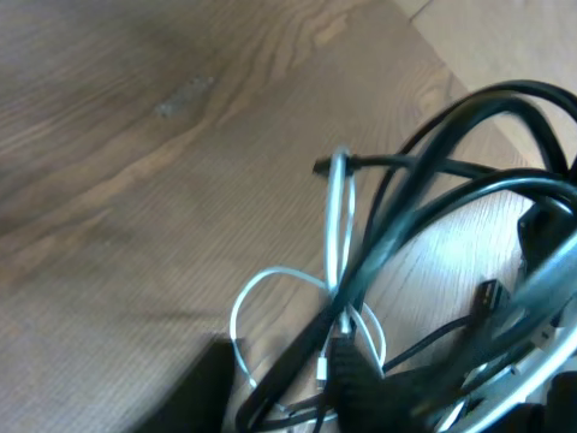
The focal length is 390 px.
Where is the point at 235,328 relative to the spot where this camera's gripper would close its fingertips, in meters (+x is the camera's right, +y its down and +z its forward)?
(-0.043, 0.061, 0.234)

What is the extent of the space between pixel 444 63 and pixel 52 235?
0.709 meters

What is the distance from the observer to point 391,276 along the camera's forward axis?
454mm

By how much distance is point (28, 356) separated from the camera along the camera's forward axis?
248mm

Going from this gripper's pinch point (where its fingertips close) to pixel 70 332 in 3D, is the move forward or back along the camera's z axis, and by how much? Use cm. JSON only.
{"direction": "forward", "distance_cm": 17.0}

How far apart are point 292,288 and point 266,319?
0.043 metres

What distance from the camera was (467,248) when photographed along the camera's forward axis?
555mm

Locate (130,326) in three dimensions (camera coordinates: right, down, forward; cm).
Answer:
(-11.7, 8.2, 28.7)

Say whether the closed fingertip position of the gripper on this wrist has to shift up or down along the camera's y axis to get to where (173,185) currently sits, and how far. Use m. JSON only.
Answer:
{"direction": "up", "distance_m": 0.061}

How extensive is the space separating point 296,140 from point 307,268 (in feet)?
0.495

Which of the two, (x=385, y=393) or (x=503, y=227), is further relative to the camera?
(x=503, y=227)

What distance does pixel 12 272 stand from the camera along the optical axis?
259mm

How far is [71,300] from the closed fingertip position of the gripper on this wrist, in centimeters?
23.4

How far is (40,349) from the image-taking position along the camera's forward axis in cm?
25.2

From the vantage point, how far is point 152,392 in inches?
10.99

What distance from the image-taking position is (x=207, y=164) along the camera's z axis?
37.2cm

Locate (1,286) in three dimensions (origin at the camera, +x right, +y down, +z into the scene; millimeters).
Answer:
(-190, 47, 253)

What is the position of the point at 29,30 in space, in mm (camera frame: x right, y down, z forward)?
(-219, -157, 324)

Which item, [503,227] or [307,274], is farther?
[503,227]

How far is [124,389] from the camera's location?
27.0cm

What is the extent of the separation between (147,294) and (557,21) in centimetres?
71.8

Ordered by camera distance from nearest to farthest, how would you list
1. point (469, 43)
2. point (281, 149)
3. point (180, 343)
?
point (180, 343), point (281, 149), point (469, 43)

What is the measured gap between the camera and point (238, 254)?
35.6cm

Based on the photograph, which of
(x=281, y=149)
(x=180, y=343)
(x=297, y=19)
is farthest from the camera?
(x=297, y=19)

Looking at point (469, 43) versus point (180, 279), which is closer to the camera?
point (180, 279)

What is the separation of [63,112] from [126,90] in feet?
0.200

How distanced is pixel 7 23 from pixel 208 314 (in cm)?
29.2
